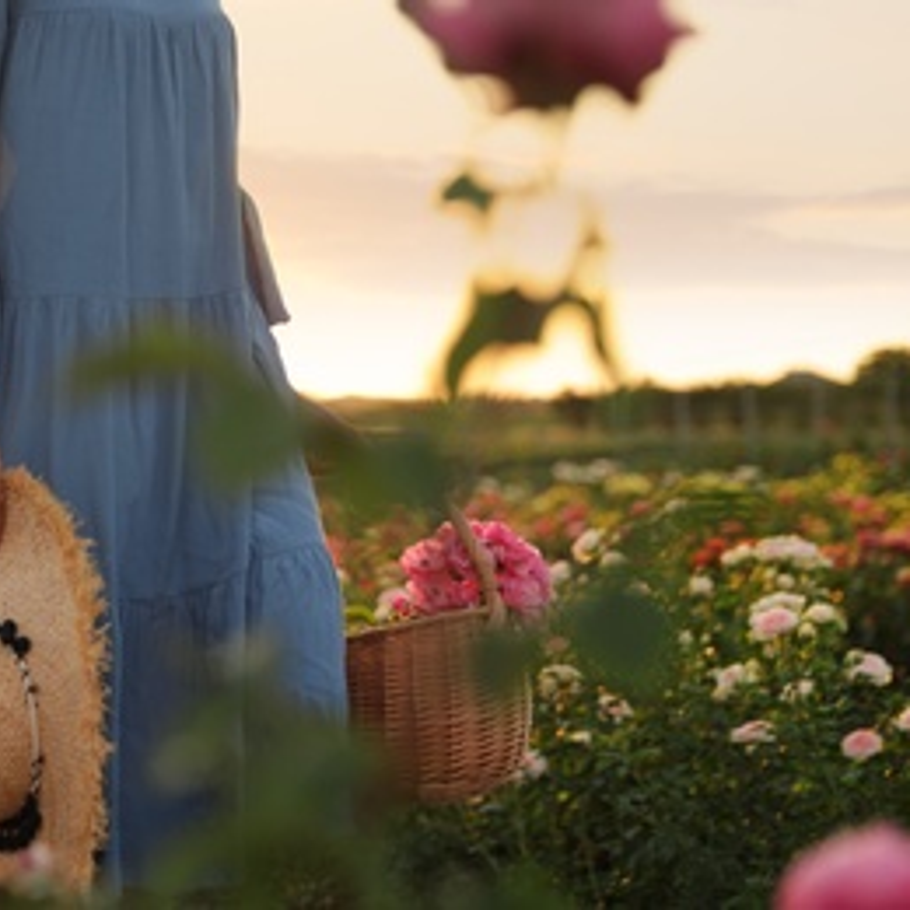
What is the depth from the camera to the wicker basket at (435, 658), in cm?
315.4
